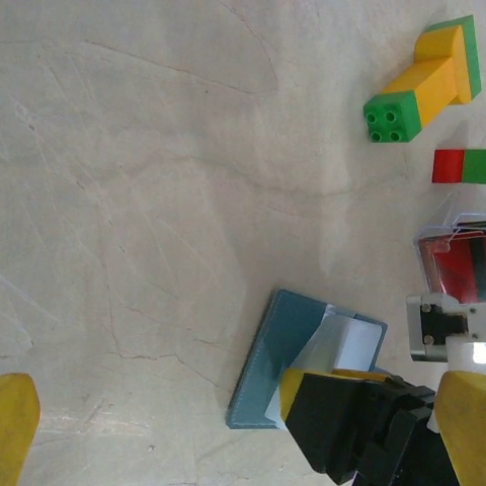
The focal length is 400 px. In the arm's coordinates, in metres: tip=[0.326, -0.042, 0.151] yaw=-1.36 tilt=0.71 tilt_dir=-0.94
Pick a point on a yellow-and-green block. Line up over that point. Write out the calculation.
Yellow-and-green block: at (443, 75)
Where the gripper would land: (68, 277)
Offset right in the image ≈ 0.276 m
Offset up in the image ≈ 0.122 m
Image right, in the arm's axes = (cos(yaw), sin(yaw)) = (cos(-1.36), sin(-1.36)) = (0.209, -0.978)
Image up, in the arm's axes = (-sin(yaw), cos(yaw)) = (0.978, 0.209)
Move = offset right × image right + offset up × image up = 0.276 × (0.209, -0.978) + 0.122 × (0.978, 0.209) = (0.177, -0.244) m
Target = tip + move = (0.326, -0.042) + (0.177, -0.244) = (0.503, -0.286) m
Length of the move = √(0.177² + (-0.244)²) = 0.301 m
Lined up to begin with (within 0.02 m)? 0.301 ≥ 0.02, so no
